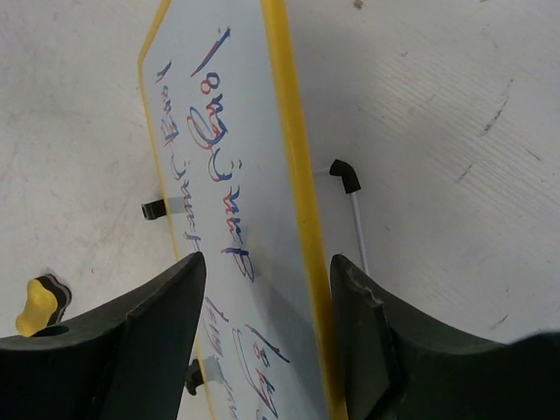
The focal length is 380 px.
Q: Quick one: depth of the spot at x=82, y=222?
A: Estimated at 35.8 centimetres.
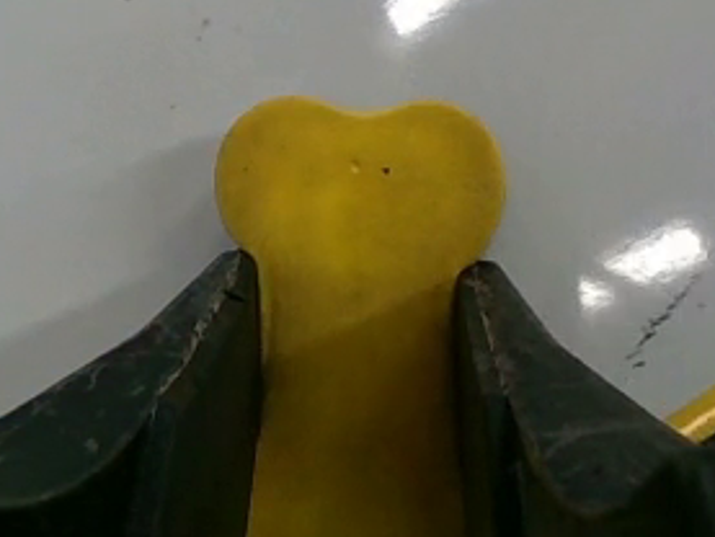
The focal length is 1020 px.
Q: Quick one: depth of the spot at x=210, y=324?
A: Estimated at 11.7 centimetres.
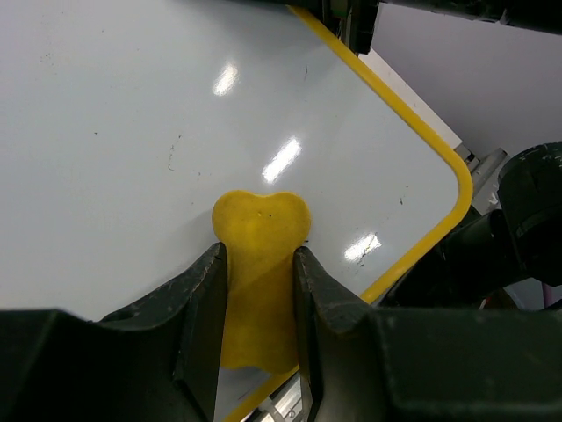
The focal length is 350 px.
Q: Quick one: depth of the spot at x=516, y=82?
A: Estimated at 47.1 centimetres.
